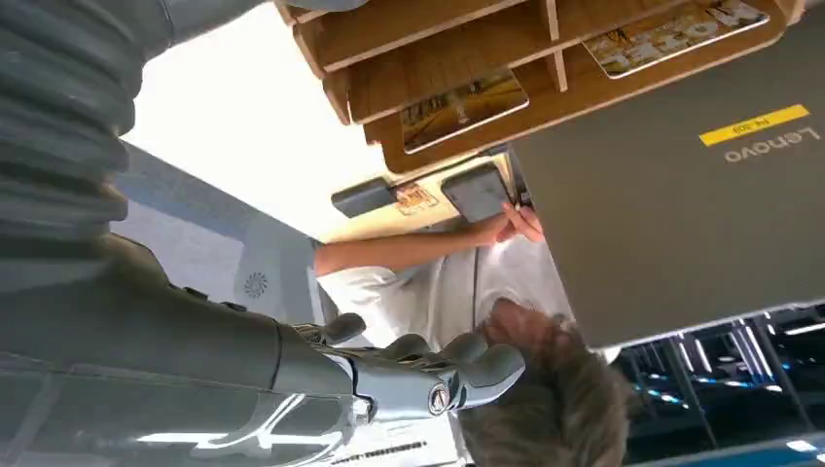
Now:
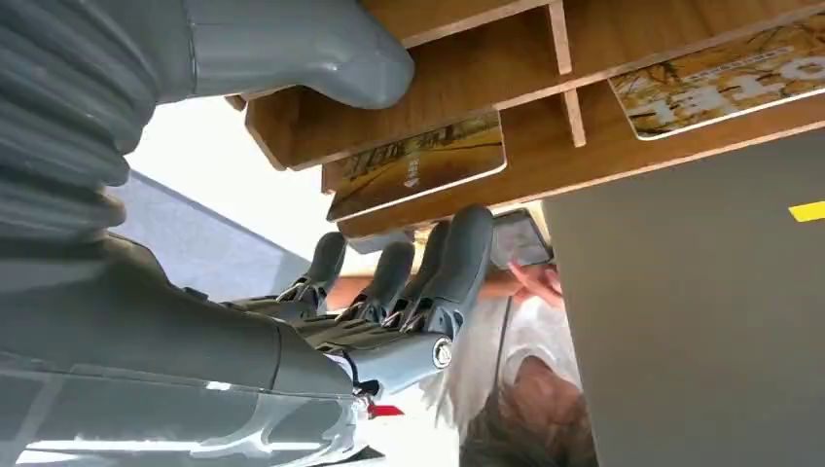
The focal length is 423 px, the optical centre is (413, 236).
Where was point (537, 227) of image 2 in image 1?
[502, 177]
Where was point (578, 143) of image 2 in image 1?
[562, 88]
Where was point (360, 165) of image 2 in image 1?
[413, 115]
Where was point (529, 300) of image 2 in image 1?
[493, 248]
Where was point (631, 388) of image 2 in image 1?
[600, 282]
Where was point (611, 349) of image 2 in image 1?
[581, 257]
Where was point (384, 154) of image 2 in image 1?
[431, 105]
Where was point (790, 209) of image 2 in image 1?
[700, 136]
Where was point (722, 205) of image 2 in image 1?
[652, 139]
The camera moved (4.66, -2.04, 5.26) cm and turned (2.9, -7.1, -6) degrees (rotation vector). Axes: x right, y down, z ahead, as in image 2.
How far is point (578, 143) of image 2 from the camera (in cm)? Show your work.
Match in image 1: (562, 88)
Lens distortion: small
Without the rotation = (562, 88) rotated by (-2.9, 7.1, 6) degrees = (635, 124)
Parallax in x = 635 − 578 = 57 px
Pixels from centre = 635 − 413 = 222 px
Depth = (focal length × move right − pixels from centre × move ahead) ÷ parallax = (423 × 4.66 − 222 × 5.26) ÷ 57 = (1971.18 − 1167.72) ÷ 57 = 803.46 ÷ 57 = 14.1 cm
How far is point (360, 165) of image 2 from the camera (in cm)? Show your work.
Match in image 1: (413, 115)
Lens distortion: small
Without the rotation = (413, 115) rotated by (-2.9, 7.1, 6) degrees = (477, 140)
Parallax in x = 477 − 360 = 117 px
Pixels from centre = 477 − 413 = 64 px
Depth = (focal length × move right − pixels from centre × move ahead) ÷ parallax = (423 × 4.66 − 64 × 5.26) ÷ 117 = (1971.18 − 336.64) ÷ 117 = 1634.54 ÷ 117 = 14.0 cm
